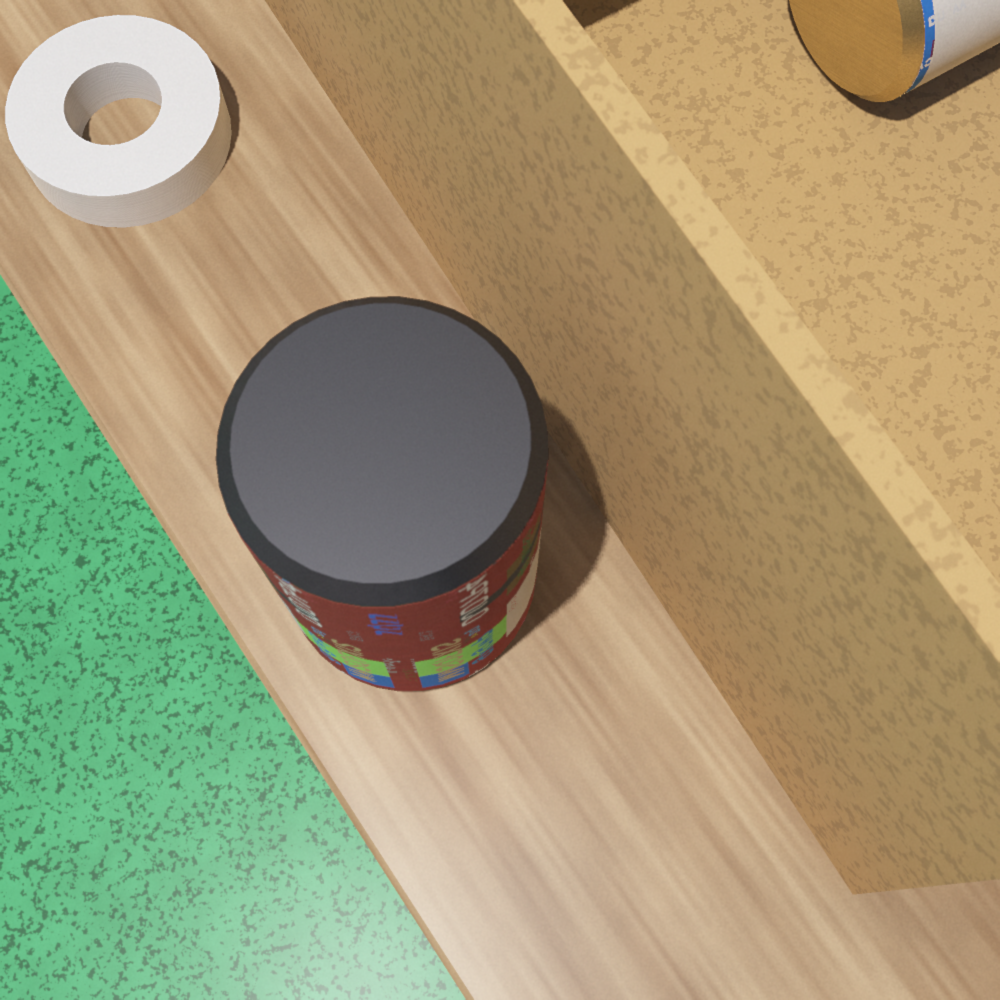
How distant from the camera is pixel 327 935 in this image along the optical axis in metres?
1.074

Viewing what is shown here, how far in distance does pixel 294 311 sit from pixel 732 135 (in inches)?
6.24

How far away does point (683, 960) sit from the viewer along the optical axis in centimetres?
34.9

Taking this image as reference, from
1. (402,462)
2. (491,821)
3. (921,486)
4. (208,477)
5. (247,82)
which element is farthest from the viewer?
(247,82)

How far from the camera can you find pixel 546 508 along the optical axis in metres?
0.390

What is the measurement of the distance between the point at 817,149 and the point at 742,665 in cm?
19.0

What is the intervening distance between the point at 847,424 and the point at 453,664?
0.515 feet

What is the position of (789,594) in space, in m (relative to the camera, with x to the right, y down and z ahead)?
(0.063, 0.020, 0.275)

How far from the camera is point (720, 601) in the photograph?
1.065 ft

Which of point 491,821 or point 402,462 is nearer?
point 402,462

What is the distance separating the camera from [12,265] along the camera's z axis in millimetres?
417

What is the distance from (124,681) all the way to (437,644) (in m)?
0.897

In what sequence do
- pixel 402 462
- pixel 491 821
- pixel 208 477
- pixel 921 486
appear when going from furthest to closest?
pixel 208 477, pixel 491 821, pixel 402 462, pixel 921 486

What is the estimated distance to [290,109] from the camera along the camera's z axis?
437 millimetres

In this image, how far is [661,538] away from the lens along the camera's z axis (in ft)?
1.129

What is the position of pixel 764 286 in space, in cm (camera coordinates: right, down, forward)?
(4.7, -3.8, 22.5)

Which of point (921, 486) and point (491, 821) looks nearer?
point (921, 486)

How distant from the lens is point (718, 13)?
1.463ft

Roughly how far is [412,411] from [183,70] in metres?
0.202

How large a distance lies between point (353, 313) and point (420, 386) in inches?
0.94

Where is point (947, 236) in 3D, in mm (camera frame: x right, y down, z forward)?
(147, -86, 417)

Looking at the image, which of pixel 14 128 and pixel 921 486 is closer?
pixel 921 486

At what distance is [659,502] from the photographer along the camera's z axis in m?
0.329
